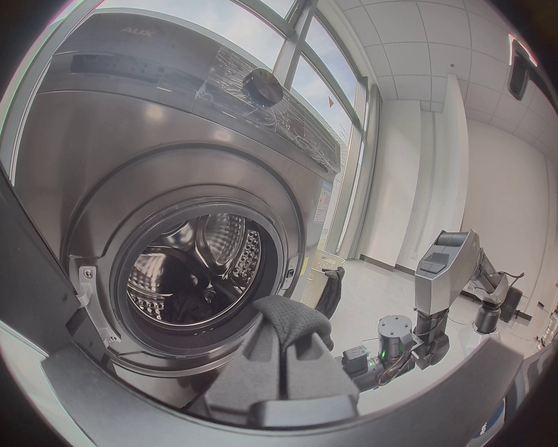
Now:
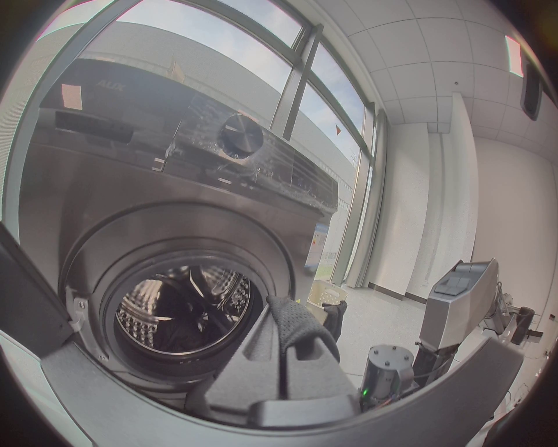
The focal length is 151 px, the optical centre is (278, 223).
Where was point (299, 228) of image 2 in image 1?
[310, 183]
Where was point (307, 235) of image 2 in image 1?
[315, 192]
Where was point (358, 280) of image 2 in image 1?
[350, 252]
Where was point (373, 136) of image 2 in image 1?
[366, 110]
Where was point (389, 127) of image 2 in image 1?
[382, 103]
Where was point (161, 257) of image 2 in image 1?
[183, 204]
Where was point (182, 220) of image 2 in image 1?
[206, 164]
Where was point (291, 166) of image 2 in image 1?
[303, 123]
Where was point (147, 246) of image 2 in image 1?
[169, 192]
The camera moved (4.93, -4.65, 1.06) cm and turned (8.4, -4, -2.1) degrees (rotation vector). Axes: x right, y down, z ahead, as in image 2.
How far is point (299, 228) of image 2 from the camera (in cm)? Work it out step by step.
Match in image 1: (310, 183)
Lens distortion: small
Corrected for the turn = (310, 183) rotated by (-8.4, 4, 2.1) degrees = (321, 207)
Parallax in x = 321 - 299 = 22 px
Pixels from centre = 321 - 278 = 43 px
Depth = (focal length * move right - pixels from centre * move ahead) / parallax = (151 * 4.93 - 43 * 1.06) / 22 = (744.43 - 45.58) / 22 = 698.85 / 22 = 31.8 cm
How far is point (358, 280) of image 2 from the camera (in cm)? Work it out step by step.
Match in image 1: (350, 252)
Lens distortion: too large to triangulate
Depth: about 185.4 cm
